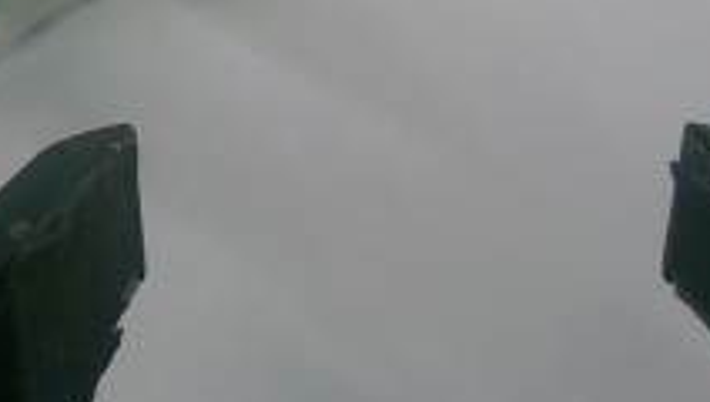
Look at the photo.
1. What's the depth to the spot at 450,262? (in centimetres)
23.0 cm.
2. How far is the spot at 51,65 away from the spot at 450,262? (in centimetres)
16.9 cm.
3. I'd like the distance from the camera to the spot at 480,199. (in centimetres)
24.1 cm.
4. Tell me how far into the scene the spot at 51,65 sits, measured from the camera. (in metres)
0.276 m.
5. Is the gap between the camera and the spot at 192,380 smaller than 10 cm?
No.
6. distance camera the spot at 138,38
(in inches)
11.1 in.
